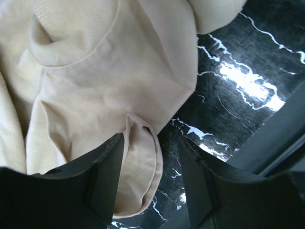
Comparing how far the spot at pixel [256, 72] and the shirt at [140, 167] are from the camera, the nearer is the spot at pixel [256, 72].
The distance from the camera to the spot at pixel [109, 190] is 0.11 m.
Relative to the camera, the spot at pixel [277, 135] sits at a depth of 0.16 m.
The depth of the spot at pixel [102, 118] is 0.17 m.
